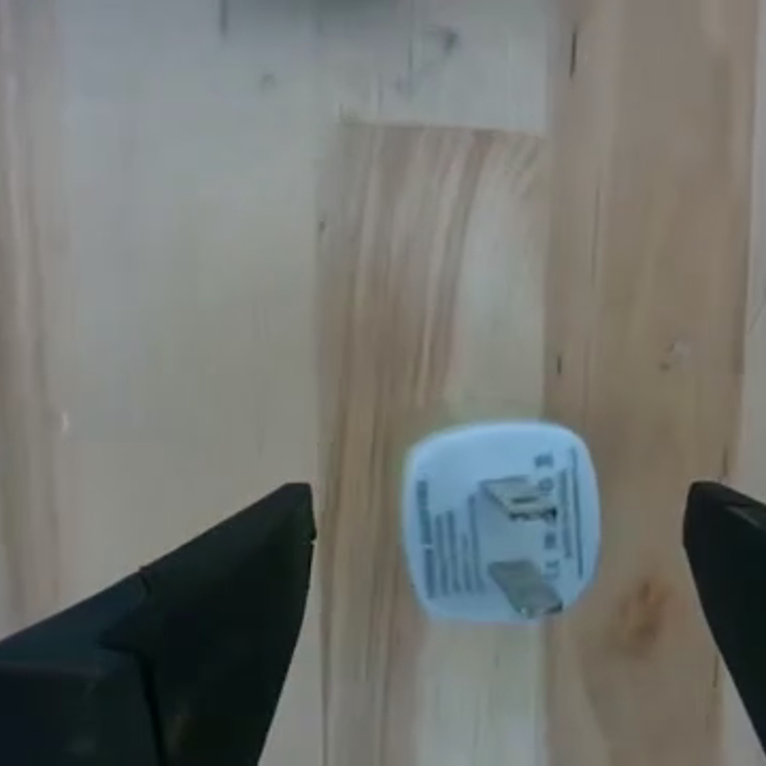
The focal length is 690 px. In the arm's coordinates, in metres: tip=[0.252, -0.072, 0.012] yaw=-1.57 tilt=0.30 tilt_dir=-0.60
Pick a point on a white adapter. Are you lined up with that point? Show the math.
White adapter: pixel (501, 522)
Where the gripper would land: (506, 509)
Error right in the image ≈ -0.002 m
Error up in the image ≈ 0.000 m
Image right, in the arm's axes = (cos(yaw), sin(yaw)) = (cos(-1.57), sin(-1.57)) = (0.001, -1.000)
Image up, in the arm's axes = (-sin(yaw), cos(yaw)) = (1.000, 0.001)
Move = error right * image right + error up * image up = -0.002 * (0.001, -1.000) + 0.000 * (1.000, 0.001) = (0.000, 0.002) m
Goal = tip + move = (0.252, -0.072) + (0.000, 0.002) = (0.252, -0.070) m
Length of the move = sqrt(0.000^2 + 0.002^2) = 0.002 m
Lined up (within 0.02 m)? 0.002 < 0.02, so yes
